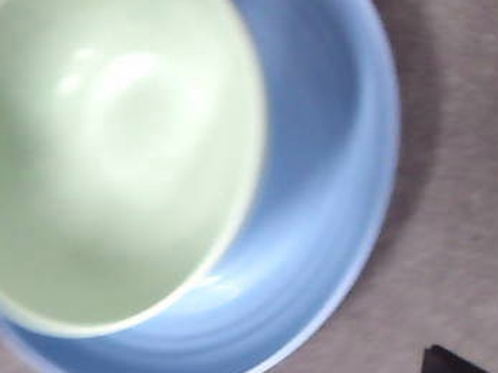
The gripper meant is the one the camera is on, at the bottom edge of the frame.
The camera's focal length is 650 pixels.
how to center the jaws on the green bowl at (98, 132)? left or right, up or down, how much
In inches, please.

1.5 inches to the left and 0.0 inches up

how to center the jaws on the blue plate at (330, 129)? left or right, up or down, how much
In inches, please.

2.2 inches to the right and 0.5 inches up

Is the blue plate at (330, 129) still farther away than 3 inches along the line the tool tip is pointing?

Yes

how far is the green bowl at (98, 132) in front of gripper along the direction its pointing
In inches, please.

About 7.2 inches

